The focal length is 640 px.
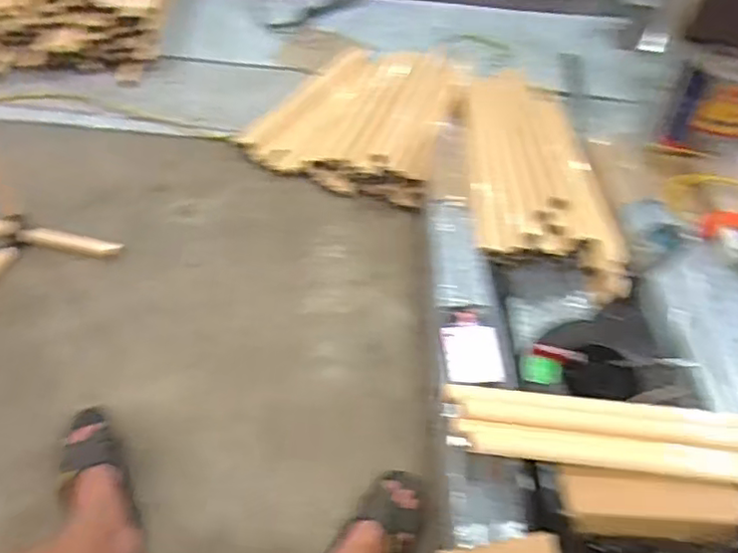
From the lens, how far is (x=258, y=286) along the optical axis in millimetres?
1326

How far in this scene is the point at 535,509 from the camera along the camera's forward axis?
38.68 inches

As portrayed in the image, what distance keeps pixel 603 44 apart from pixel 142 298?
1686 millimetres

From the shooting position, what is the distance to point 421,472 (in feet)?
3.45

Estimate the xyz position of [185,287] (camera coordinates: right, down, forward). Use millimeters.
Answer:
(-382, 24, 1323)

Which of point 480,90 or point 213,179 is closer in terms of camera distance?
point 213,179

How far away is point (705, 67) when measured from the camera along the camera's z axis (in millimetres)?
1543

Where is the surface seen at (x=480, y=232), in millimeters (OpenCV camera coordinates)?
(216, -86, 1244)

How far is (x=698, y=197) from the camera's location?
1.46 m

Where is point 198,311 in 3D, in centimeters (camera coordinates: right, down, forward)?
(-34.4, 7.1, 128.2)

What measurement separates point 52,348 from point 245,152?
70.4 cm

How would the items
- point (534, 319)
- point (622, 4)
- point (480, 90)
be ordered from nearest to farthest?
point (534, 319) < point (480, 90) < point (622, 4)

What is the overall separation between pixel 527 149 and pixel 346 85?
0.61 meters

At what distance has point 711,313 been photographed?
1139 millimetres

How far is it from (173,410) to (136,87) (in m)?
1.19

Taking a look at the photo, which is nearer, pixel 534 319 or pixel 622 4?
pixel 534 319

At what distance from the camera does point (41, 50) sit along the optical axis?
187.0cm

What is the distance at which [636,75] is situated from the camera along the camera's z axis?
76.28 inches

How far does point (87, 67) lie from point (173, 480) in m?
1.39

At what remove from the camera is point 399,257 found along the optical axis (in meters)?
1.33

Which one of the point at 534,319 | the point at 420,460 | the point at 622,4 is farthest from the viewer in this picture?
the point at 622,4

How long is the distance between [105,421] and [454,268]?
663 mm

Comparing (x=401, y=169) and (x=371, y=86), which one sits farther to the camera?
(x=371, y=86)
